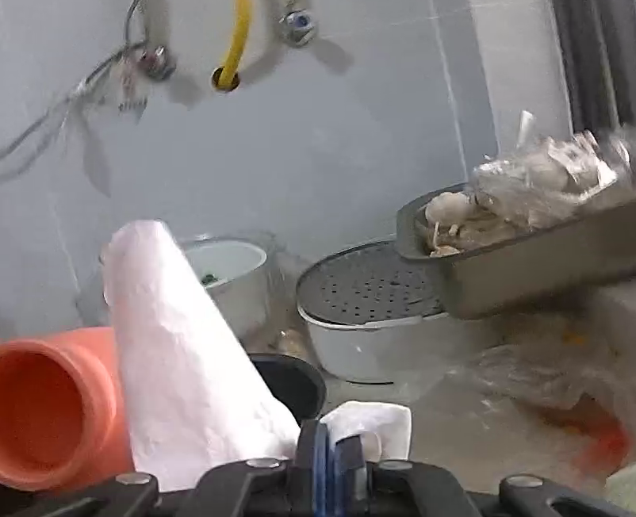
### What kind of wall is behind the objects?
Behind the objects is a grey tiled wall with pipe fittings on it.

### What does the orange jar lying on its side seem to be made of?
It seems to be made of plastic.

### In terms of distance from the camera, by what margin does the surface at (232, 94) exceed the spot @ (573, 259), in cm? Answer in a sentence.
From the camera, the surface at (232, 94) is more distant than the spot @ (573, 259) by 27.4 cm.

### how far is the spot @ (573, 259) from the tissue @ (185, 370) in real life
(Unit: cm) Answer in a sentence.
The actual distance between the tissue @ (185, 370) and the spot @ (573, 259) is close to 46.7 cm.

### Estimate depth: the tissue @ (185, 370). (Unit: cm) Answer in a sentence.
The tissue @ (185, 370) appears at a camera distance of 12.6 cm.

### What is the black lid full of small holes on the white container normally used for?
It is normally used to cover a container while letting air or liquid pass through the holes.

